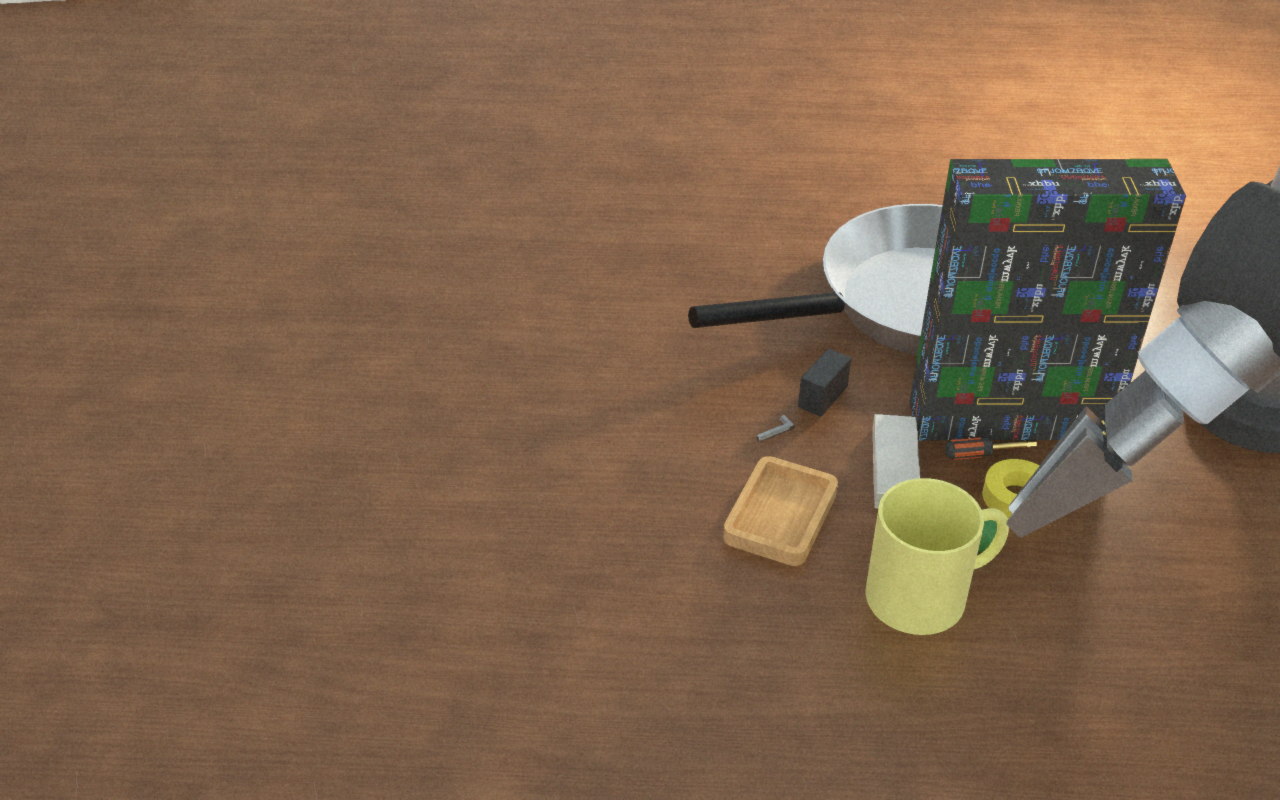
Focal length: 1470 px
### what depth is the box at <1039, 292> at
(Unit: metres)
1.31

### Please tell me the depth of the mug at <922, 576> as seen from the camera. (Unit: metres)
1.20

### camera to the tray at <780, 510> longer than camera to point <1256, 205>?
Yes

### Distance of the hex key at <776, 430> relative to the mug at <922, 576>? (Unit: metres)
0.27

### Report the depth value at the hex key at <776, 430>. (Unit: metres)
1.43

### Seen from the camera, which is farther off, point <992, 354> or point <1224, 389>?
point <992, 354>

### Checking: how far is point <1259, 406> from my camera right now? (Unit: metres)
1.42

